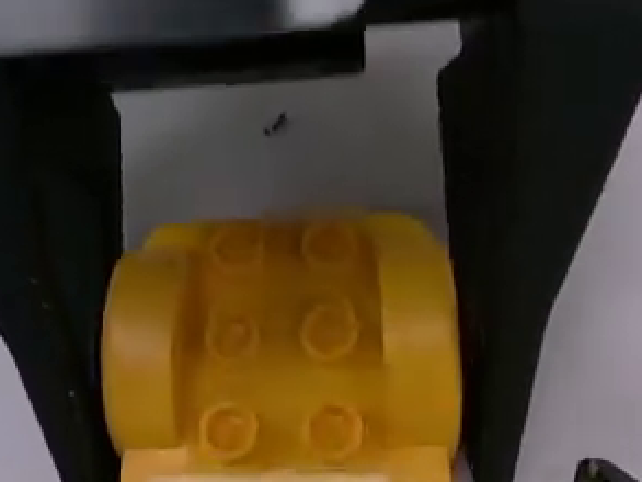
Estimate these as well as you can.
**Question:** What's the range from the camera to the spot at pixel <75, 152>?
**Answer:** 5.2 inches.

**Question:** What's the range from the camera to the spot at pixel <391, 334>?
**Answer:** 4.6 inches.

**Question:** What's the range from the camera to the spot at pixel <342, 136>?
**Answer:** 7.2 inches.

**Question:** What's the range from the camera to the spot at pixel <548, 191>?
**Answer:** 4.5 inches.

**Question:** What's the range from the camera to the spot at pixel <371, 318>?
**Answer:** 4.7 inches.

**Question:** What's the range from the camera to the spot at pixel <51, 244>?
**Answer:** 4.7 inches.

